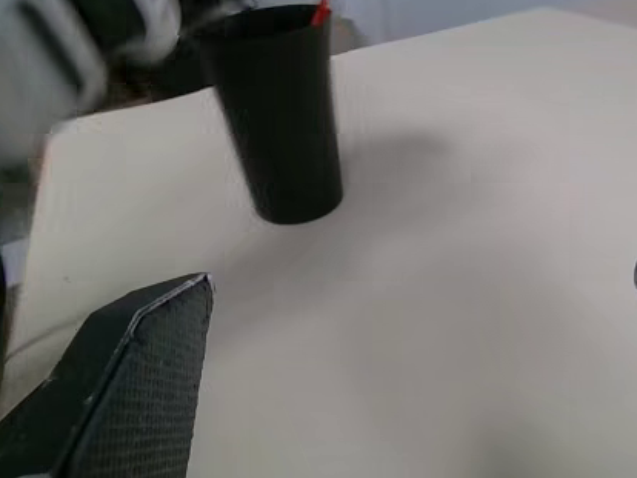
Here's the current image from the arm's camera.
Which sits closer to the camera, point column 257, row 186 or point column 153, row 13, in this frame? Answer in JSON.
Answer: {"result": "point column 153, row 13"}
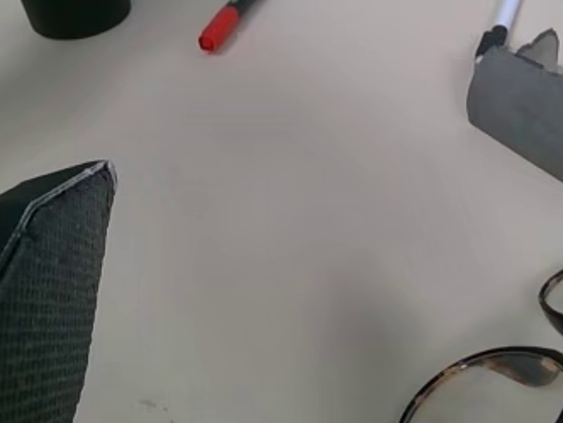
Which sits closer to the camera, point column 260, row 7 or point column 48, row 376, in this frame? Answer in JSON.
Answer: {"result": "point column 48, row 376"}
